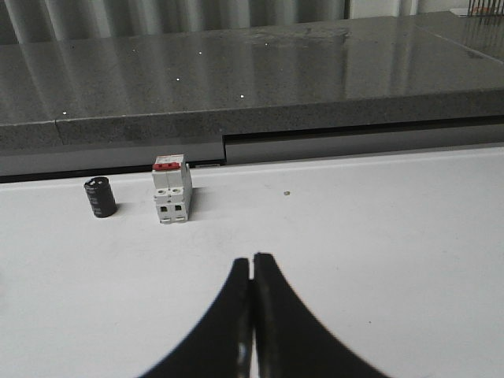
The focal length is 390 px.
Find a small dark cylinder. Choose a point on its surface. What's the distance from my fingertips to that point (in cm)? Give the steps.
Where the fingertips would meet: at (259, 286), depth ≈ 11.7 cm
Small dark cylinder: at (98, 190), depth ≈ 48.5 cm
Forward = object depth - fingertip depth = 48.5 - 11.7 = 36.8 cm
Right of the fingertips ≈ -19.1 cm
Down from the fingertips ≈ -1.8 cm
Distance = sqrt(forward^2 + right^2 + down^2) = sqrt(36.8^2 + (-19.1)^2 + (-1.8)^2) = 41.5 cm
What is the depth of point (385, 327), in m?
0.335
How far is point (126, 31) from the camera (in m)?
1.000
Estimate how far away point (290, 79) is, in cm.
63.1
